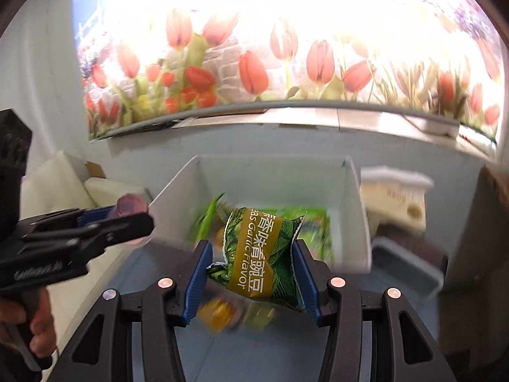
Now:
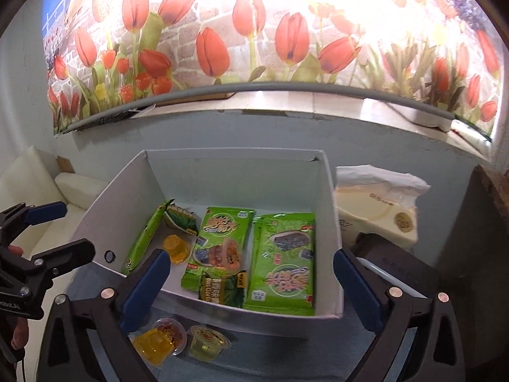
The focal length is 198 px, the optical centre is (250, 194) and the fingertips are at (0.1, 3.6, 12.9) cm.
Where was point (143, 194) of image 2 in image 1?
[194, 194]
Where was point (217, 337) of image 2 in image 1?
[268, 308]
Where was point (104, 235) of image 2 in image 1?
[161, 229]
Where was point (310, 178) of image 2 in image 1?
[339, 180]
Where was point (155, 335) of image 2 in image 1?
[216, 306]
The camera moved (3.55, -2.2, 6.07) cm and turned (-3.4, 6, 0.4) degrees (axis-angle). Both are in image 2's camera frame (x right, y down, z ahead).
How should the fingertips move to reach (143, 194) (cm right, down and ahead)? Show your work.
Same point in image 1: (194, 194)
Lens distortion: too large to triangulate
Depth by eye ≈ 30.5 cm
Right of the camera ≈ -18.4 cm
Down from the camera ≈ 0.0 cm
Offset = (right, down, depth) - fingertips = (-18.4, 0.0, 30.5) - (0.1, 3.6, 12.9) = (-18.5, -3.6, 17.6) cm
Between the fingers? no
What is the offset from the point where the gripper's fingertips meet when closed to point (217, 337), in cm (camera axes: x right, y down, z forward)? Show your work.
Same point in image 1: (268, 308)
Lens distortion: too large to triangulate
Depth by eye ≈ 16.9 cm
Right of the camera ≈ -3.5 cm
Down from the camera ≈ 15.3 cm
Offset = (right, down, depth) - fingertips = (-3.5, 15.3, 16.9) - (0.1, 3.6, 12.9) = (-3.6, 11.7, 4.0) cm
Between the fingers? no
